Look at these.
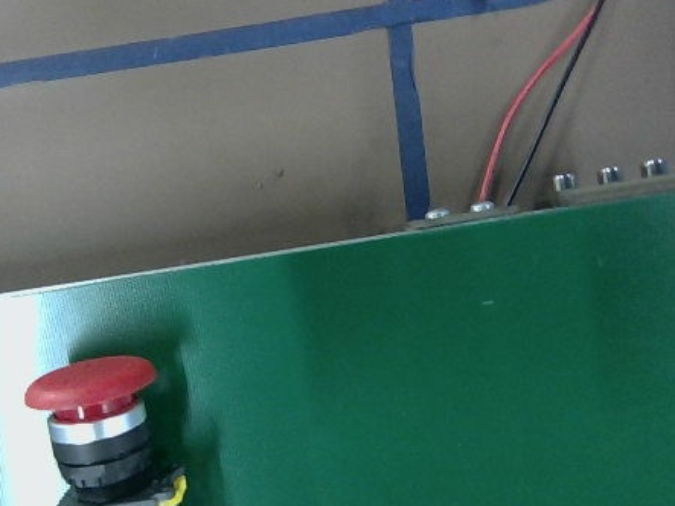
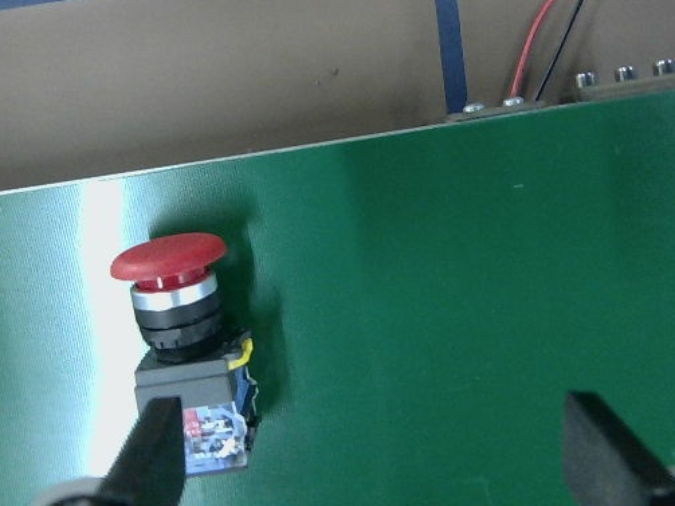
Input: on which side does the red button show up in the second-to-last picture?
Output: left
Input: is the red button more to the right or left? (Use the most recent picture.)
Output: left
